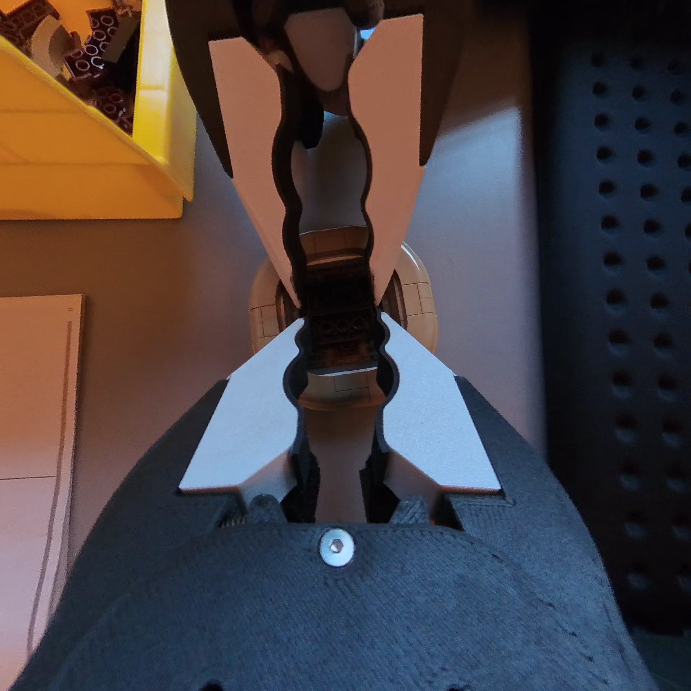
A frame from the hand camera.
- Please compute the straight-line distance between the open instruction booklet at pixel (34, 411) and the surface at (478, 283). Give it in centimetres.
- 25.7 centimetres
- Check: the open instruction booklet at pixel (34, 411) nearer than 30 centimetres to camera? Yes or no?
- Yes
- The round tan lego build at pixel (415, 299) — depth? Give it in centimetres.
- 14.8 centimetres
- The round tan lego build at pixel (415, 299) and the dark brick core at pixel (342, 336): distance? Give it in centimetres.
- 4.2 centimetres
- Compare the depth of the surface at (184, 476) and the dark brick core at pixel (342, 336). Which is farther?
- The dark brick core at pixel (342, 336)
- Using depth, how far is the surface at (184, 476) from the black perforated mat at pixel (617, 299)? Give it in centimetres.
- 20.8 centimetres
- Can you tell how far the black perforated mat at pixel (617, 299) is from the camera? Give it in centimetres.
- 15.4 centimetres
